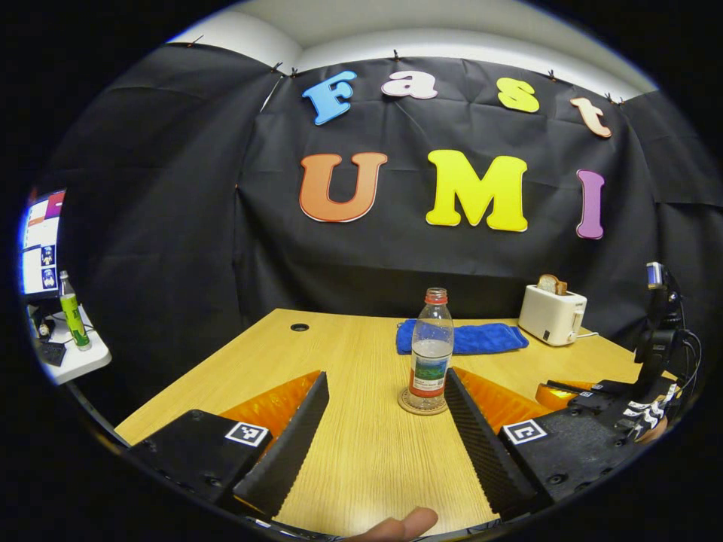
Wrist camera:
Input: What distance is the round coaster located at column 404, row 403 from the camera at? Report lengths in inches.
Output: Approximately 12.4 inches
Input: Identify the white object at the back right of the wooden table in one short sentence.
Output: It is a white toaster with slices of bread in it.
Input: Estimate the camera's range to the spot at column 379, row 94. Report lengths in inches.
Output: Approximately 27.0 inches
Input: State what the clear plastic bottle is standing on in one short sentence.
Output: The clear bottle is standing on a round coaster on the wooden table.
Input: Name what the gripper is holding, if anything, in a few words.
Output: Nothing; the jaws are open.
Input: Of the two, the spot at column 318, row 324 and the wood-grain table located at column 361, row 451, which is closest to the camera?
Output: The wood-grain table located at column 361, row 451
